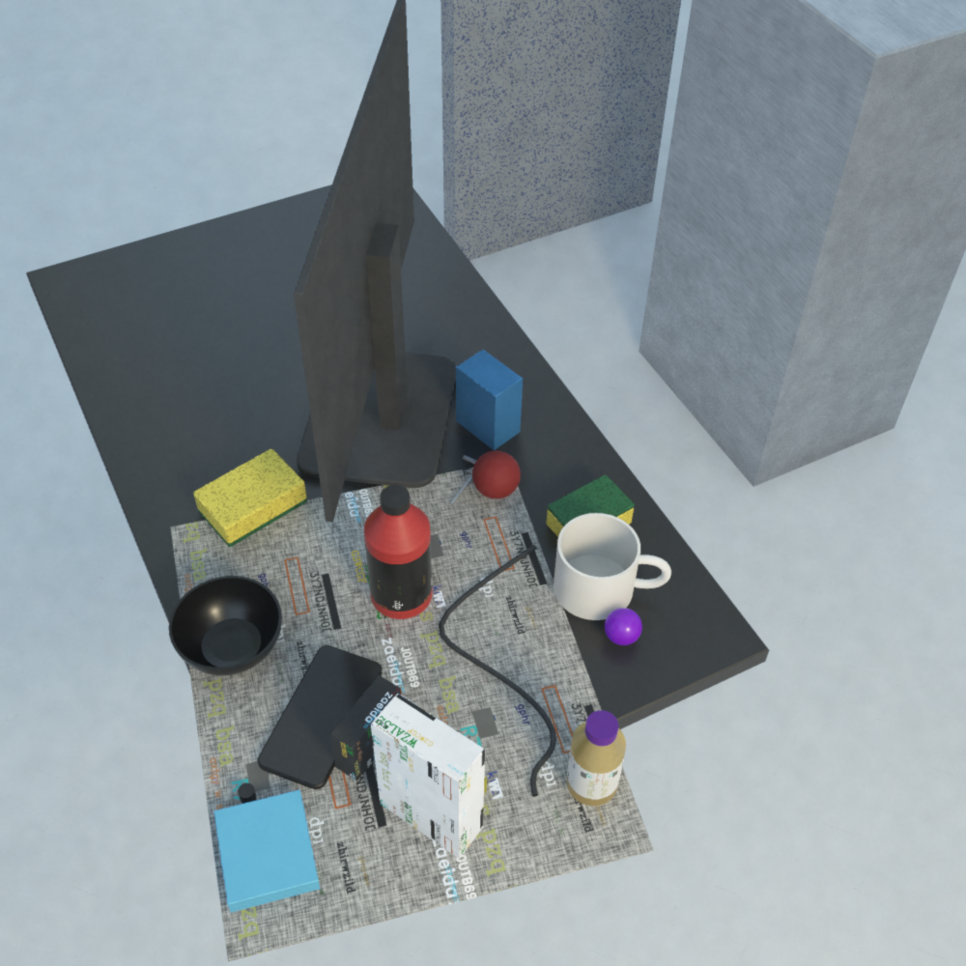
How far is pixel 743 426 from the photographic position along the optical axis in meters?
2.554

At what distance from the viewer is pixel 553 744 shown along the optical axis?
1.223m

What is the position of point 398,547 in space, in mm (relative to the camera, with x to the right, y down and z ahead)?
(-86, 65, 1231)

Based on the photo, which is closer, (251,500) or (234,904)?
(234,904)

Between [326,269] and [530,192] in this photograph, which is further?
[530,192]

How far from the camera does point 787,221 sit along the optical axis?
2.169m

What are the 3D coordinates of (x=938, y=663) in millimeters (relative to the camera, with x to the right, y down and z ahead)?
(874, 346, 2331)

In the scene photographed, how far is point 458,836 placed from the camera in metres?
1.112

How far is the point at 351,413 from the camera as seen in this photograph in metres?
1.306

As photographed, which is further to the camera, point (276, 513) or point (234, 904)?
point (276, 513)

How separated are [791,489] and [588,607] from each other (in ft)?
4.637

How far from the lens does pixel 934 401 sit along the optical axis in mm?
2780

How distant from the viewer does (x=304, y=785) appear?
47.03 inches

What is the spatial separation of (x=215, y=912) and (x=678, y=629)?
109.3 cm

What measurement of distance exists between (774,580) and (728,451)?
332 millimetres

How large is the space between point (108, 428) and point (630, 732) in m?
1.157

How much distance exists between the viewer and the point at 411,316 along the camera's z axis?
164.1 cm
